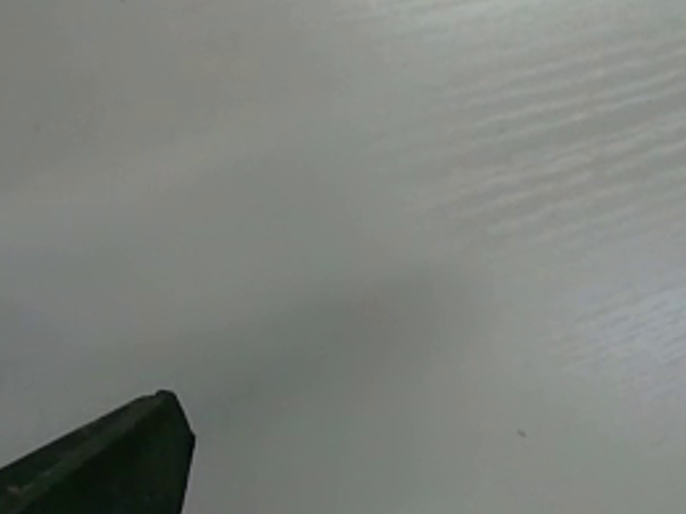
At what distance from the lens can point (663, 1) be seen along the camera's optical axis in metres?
0.238

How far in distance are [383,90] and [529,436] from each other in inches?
3.75

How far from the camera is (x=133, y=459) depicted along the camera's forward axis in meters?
0.136

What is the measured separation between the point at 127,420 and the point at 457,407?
0.433 ft

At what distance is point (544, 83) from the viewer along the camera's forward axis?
24.0 centimetres

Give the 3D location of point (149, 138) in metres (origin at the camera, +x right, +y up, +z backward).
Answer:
(-0.040, 0.025, -0.233)

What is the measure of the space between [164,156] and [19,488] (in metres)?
0.130

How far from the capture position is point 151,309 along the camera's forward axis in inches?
9.54

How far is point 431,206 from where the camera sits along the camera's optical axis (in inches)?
9.59

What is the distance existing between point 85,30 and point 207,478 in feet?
0.345

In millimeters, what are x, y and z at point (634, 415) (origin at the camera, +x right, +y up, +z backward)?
(77, -42, -264)

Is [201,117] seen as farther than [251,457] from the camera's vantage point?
No

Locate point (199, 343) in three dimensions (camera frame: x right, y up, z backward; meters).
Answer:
(-0.032, -0.020, -0.246)

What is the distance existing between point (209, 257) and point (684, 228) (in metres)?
0.116

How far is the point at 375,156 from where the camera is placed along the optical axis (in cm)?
23.9

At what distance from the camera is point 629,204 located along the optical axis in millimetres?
249

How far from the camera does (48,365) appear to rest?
0.243 metres

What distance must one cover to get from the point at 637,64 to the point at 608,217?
3.8 cm

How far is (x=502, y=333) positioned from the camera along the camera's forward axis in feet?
0.832

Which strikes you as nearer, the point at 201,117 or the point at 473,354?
the point at 201,117
